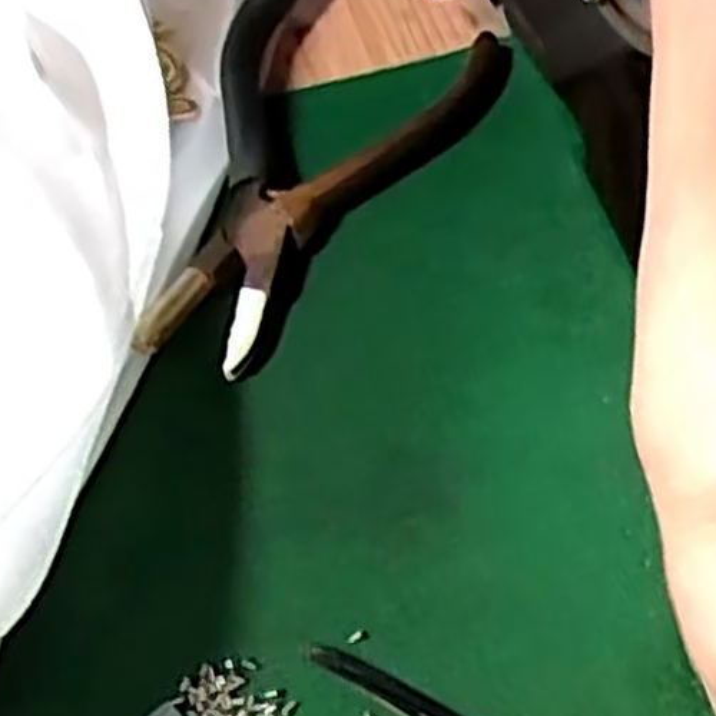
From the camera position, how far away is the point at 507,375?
10.71 inches

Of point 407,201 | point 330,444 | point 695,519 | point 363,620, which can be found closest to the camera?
point 695,519

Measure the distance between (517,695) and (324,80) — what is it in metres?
0.204

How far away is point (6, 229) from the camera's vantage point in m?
0.275

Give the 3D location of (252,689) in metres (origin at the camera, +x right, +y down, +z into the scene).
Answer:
(-0.023, 0.072, 0.229)

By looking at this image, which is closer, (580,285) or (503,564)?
(503,564)

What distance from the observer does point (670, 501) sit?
14.5 cm

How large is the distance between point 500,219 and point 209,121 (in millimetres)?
95

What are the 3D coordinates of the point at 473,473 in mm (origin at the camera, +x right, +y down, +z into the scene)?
(28, 28, 255)

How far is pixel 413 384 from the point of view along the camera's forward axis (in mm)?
275

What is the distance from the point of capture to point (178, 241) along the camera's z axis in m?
0.302

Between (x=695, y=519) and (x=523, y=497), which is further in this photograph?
(x=523, y=497)

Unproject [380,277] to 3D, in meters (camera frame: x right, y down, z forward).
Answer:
(0.007, -0.022, 0.297)

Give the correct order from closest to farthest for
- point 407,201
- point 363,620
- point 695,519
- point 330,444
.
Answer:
point 695,519
point 363,620
point 330,444
point 407,201

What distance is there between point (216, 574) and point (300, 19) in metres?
0.201

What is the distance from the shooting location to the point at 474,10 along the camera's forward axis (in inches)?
13.92

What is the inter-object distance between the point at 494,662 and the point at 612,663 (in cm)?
2.6

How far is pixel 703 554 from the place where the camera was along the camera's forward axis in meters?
0.144

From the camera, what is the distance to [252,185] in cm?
29.8

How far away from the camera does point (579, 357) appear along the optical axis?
0.271 meters

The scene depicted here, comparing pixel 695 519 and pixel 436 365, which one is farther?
pixel 436 365

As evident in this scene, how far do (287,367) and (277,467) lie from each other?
0.029m

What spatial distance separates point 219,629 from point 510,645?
0.066 meters
